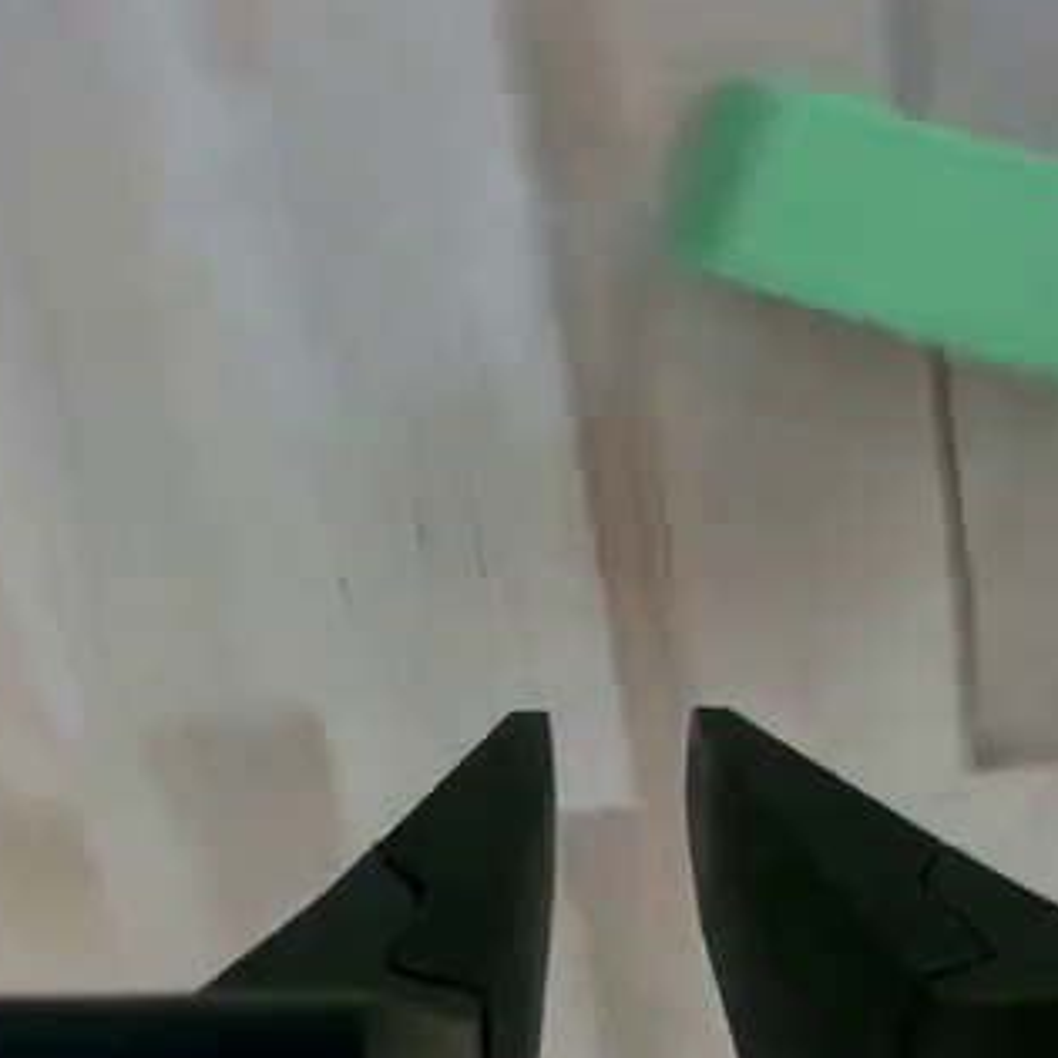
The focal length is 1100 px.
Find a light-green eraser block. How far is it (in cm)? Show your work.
Position in the image: (1052, 267)
Opposite edges: (925, 341), (980, 144)
Span in the image = sqrt((980 - 925)^2 + (341 - 144)^2) = 205 px
Actual span: about 2.0 cm
Depth = focal length * actual span / span in the image = 1100 * 2.0 / 205 = 10.7 cm
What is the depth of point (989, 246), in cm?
11.0
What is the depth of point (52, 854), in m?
0.17
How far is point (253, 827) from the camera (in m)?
0.16
